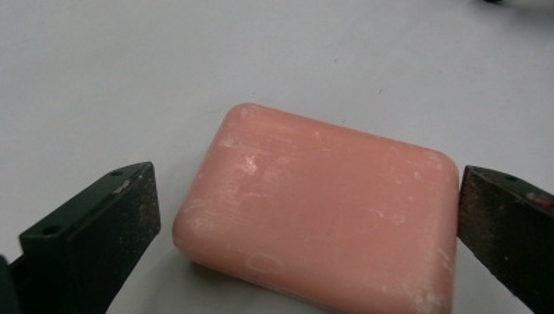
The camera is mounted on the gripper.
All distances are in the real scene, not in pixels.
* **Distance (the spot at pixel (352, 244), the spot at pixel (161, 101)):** 106 mm
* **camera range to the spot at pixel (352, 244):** 80 mm
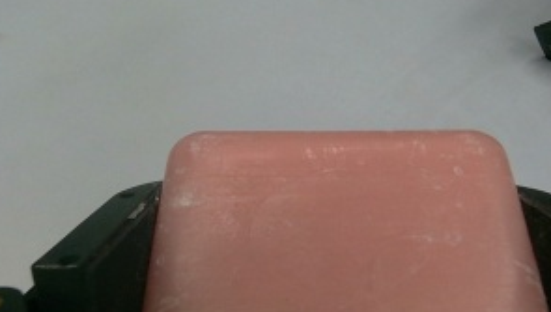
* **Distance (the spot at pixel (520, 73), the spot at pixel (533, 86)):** 10 mm
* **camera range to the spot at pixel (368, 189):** 77 mm
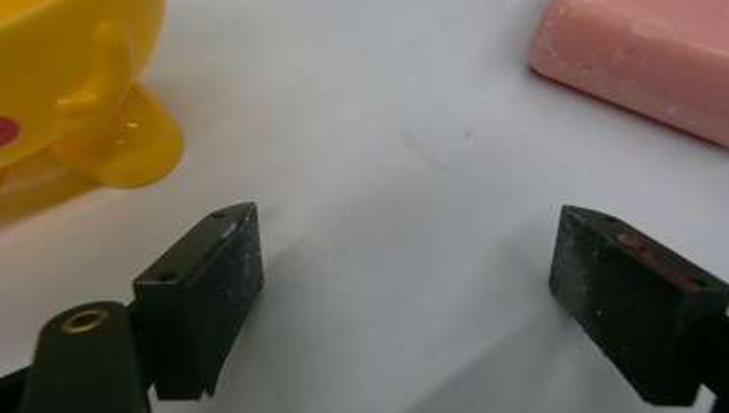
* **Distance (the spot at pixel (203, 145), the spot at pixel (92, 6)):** 54 mm
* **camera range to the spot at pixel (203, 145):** 123 mm
